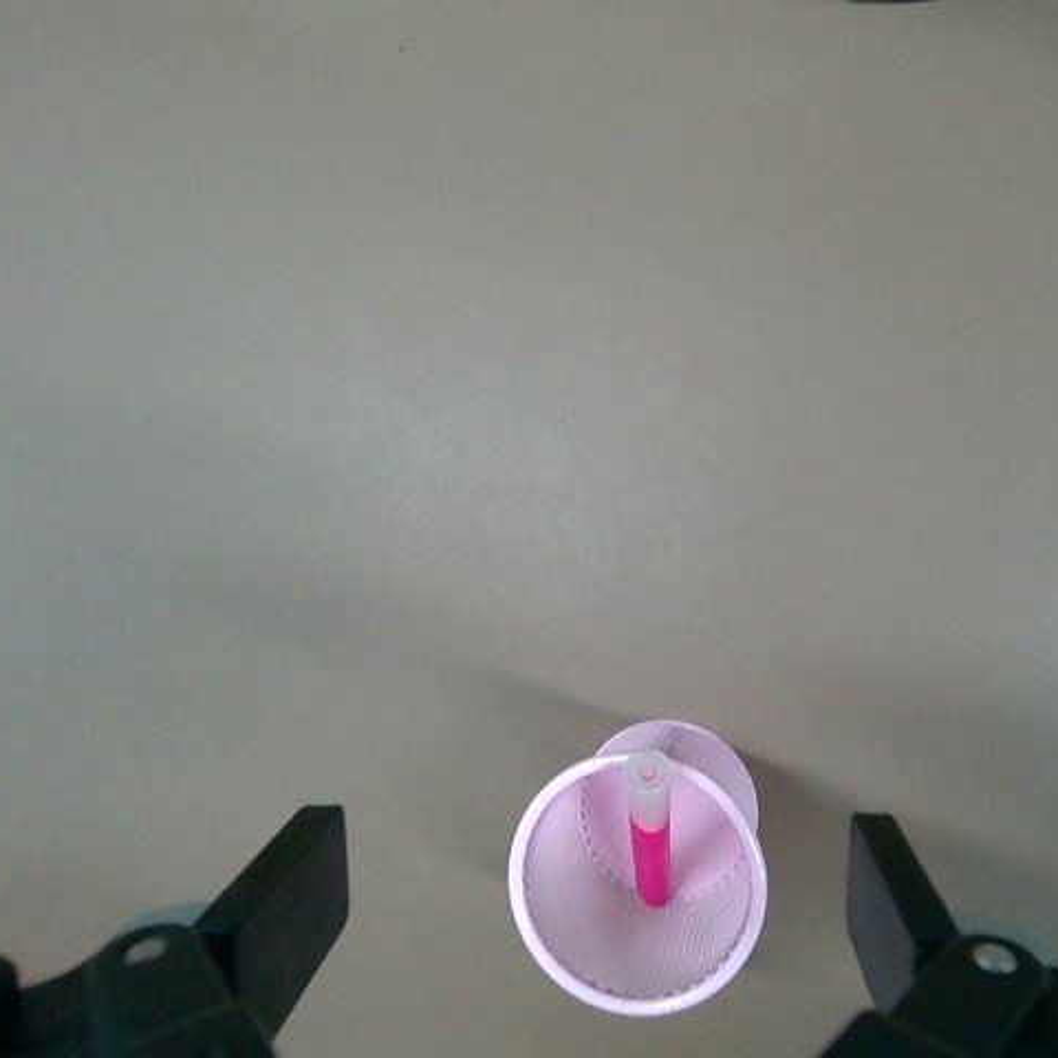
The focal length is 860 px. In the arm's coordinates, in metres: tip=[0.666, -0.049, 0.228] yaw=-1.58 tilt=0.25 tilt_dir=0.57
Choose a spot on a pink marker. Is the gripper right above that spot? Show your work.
Pink marker: pixel (649, 770)
Spot straight below the gripper: (677, 766)
Error right in the image ≈ -0.007 m
Error up in the image ≈ 0.000 m
Image right, in the arm's axes = (cos(yaw), sin(yaw)) = (cos(-1.58), sin(-1.58)) = (-0.009, -1.000)
Image up, in the arm's axes = (-sin(yaw), cos(yaw)) = (1.000, -0.009)
Move = error right · image right + error up · image up = -0.007 · (-0.009, -1.000) + 0.000 · (1.000, -0.009) = (0.000, 0.007) m
Target = tip + move = (0.666, -0.049) + (0.000, 0.007) = (0.666, -0.042) m
Distance to move = √(0.000² + 0.007²) = 0.007 m
Lined up (within 0.02 m)? 0.007 < 0.02, so yes
